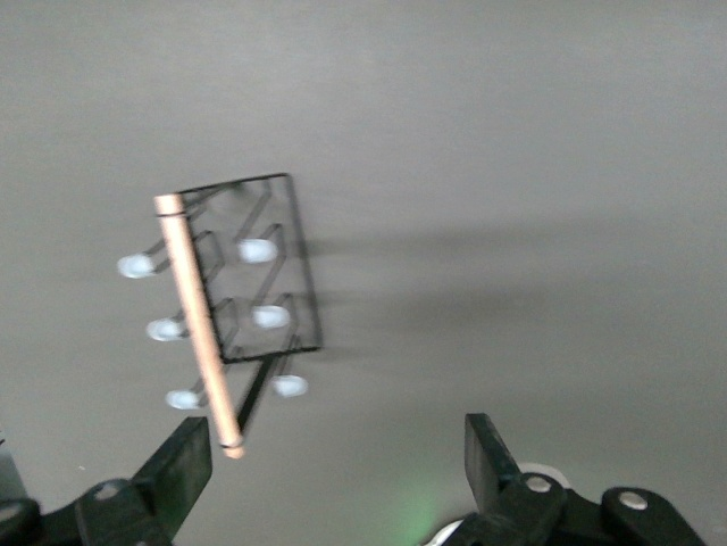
### whether the surface at column 48, row 65 is farther from the viewer than the surface at column 692, row 429
no

### From where this photo was taken, how far away is the surface at column 109, row 47?
About 46.4 cm from the camera.

### Let me check the distance from the surface at column 369, row 231 to the surface at column 109, row 47.
roughly 34.1 cm

### Can you tell if the surface at column 332, row 341 is more than 40 cm away from the camera?
yes

